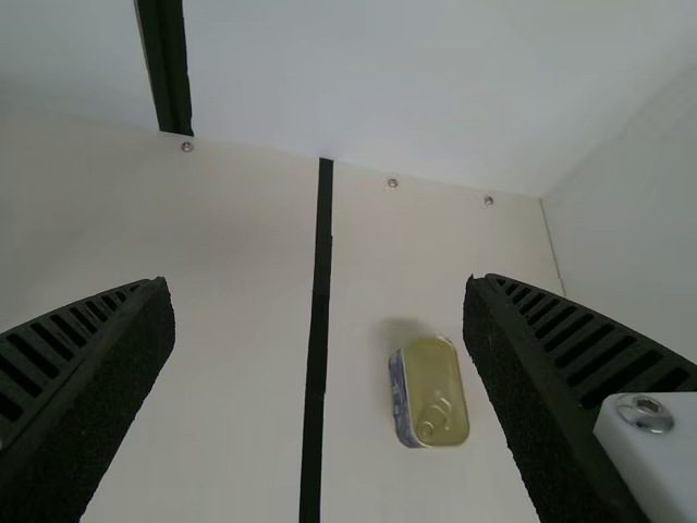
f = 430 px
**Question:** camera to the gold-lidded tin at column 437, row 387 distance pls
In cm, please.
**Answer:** 38.9 centimeters

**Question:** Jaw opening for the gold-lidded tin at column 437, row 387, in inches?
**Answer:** 2.6 inches

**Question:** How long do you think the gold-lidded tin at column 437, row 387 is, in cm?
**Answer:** 9.7 centimeters

